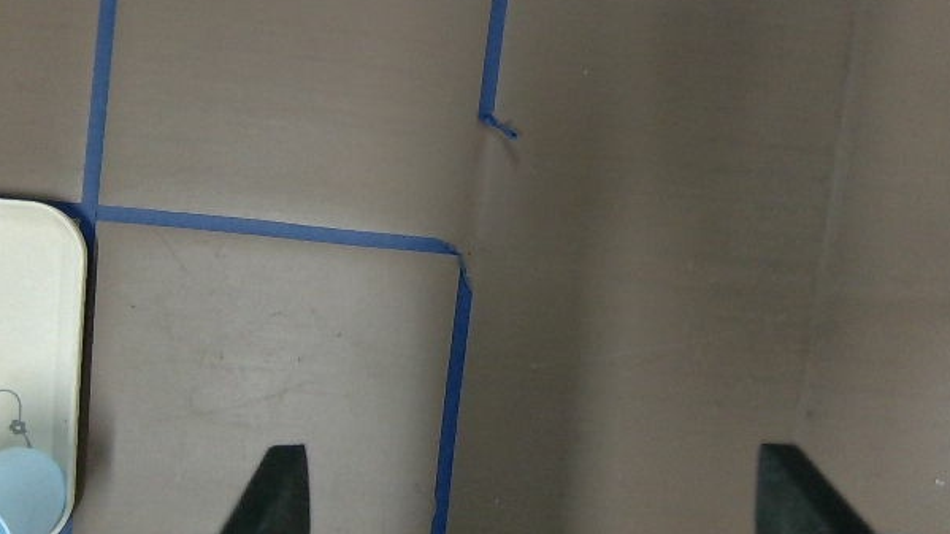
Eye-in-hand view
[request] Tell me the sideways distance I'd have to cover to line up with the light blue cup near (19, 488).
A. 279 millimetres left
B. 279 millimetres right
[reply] A.
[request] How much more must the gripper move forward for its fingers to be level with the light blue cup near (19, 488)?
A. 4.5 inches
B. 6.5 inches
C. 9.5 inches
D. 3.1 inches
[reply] C.
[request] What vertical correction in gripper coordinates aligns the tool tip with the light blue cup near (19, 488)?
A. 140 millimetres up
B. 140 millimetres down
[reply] B.
